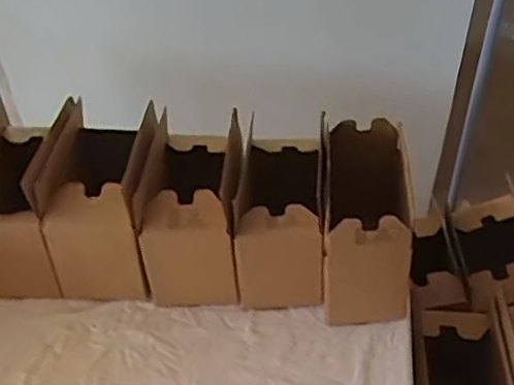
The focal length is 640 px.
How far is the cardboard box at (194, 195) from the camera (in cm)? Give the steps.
Opposite edges: (165, 112), (160, 305)
Actual size ≈ 26.0 cm
Apparent size = √((165 − 160)² + (305 − 112)²) = 193 px
Depth = focal length × actual size ÷ apparent size = 640 × 26.0 ÷ 193 = 86.2 cm
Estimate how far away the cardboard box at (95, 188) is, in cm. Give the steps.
Opposite edges: (80, 104), (69, 298)
Actual size ≈ 26.1 cm
Apparent size = √((80 − 69)² + (298 − 104)²) = 194 px
Depth = focal length × actual size ÷ apparent size = 640 × 26.1 ÷ 194 = 86.1 cm
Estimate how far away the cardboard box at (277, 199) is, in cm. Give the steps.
Opposite edges: (254, 113), (252, 308)
Actual size ≈ 26.6 cm
Apparent size = √((254 − 252)² + (308 − 113)²) = 195 px
Depth = focal length × actual size ÷ apparent size = 640 × 26.6 ÷ 195 = 87.3 cm
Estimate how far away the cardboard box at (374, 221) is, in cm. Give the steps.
Opposite edges: (373, 120), (367, 323)
Actual size ≈ 26.9 cm
Apparent size = √((373 − 367)² + (323 − 120)²) = 203 px
Depth = focal length × actual size ÷ apparent size = 640 × 26.9 ÷ 203 = 84.8 cm
